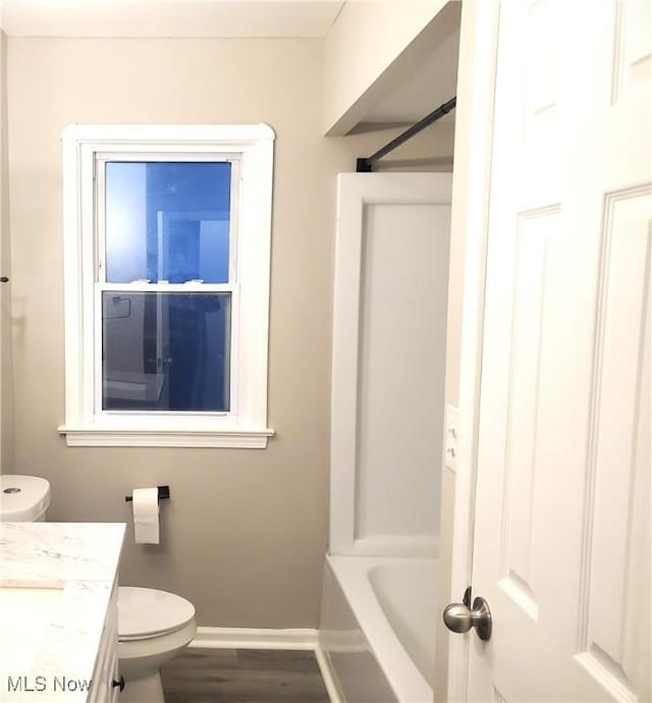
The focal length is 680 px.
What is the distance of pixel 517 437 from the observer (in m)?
1.10

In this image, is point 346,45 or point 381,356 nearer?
point 346,45

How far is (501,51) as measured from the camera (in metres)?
1.17

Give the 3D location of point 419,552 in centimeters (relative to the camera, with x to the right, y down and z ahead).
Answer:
(40, 86, 288)

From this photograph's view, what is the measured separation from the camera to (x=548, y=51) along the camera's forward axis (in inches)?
40.3

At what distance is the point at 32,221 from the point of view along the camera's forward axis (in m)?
2.79

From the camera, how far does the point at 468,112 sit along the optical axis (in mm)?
1311

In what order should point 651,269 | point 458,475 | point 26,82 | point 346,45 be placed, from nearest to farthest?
point 651,269 → point 458,475 → point 346,45 → point 26,82

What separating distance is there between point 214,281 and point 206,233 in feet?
0.68

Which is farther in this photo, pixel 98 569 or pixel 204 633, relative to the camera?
pixel 204 633

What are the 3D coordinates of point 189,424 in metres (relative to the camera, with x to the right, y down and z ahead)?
(-0.59, 0.31, 2.93)

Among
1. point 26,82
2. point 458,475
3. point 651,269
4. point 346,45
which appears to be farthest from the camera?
point 26,82

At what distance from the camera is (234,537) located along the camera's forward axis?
291 cm

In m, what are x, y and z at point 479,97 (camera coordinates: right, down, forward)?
(0.28, -0.47, 1.24)

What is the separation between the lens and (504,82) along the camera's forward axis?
3.82 feet

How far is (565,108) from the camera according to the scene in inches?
37.8

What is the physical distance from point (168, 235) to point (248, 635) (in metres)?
1.76

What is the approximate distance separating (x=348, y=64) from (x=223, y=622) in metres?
2.30

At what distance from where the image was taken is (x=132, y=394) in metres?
2.98

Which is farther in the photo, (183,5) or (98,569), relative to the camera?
(183,5)

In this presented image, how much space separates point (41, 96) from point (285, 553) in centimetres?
215

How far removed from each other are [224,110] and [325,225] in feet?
2.01

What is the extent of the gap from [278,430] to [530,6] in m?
2.08
